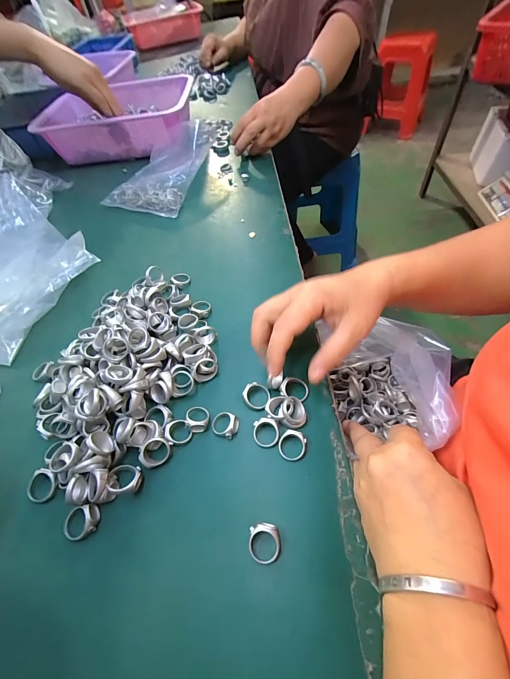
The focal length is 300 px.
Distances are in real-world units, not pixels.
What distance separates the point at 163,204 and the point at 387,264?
384 mm

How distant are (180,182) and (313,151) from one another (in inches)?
25.06

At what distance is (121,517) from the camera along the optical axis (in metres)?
0.237

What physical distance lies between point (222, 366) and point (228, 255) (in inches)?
7.05

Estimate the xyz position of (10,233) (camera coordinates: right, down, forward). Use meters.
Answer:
(-0.391, -0.170, 0.482)

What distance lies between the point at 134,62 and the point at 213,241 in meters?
0.939

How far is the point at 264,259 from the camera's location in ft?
1.323

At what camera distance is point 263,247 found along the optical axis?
42.2cm

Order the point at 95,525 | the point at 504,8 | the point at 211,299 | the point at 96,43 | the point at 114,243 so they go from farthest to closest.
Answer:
the point at 96,43, the point at 504,8, the point at 114,243, the point at 211,299, the point at 95,525

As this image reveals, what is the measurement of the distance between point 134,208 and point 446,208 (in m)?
1.352

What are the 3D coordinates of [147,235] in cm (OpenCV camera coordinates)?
(-16.7, -16.1, 46.7)

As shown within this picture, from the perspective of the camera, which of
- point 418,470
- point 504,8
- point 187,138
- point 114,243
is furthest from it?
point 504,8

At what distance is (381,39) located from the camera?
5.036 ft

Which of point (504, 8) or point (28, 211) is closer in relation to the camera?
point (28, 211)

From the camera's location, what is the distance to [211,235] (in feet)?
1.449

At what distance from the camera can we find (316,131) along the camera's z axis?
909mm

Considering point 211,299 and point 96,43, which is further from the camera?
point 96,43

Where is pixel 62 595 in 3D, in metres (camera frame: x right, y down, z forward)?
(-0.133, 0.177, 0.208)

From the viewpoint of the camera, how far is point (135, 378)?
0.903 feet

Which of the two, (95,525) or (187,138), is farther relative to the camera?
(187,138)

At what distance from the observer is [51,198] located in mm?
562

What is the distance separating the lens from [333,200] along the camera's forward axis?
5.129ft

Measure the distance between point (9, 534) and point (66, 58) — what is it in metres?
0.682
